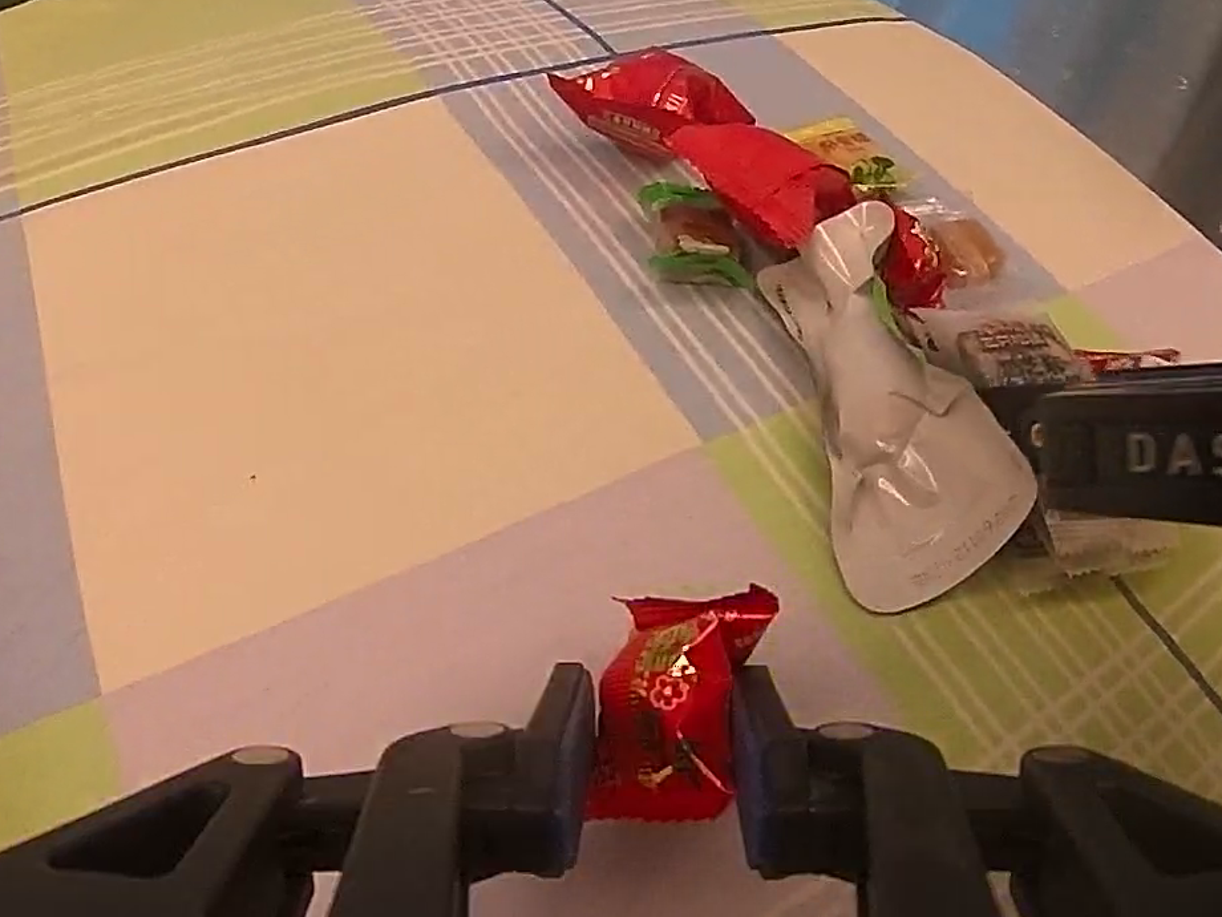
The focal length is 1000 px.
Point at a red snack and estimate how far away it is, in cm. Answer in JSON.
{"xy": [666, 766], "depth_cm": 13.9}
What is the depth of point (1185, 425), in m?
0.128
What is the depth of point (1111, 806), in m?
0.084
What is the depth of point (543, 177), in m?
0.300
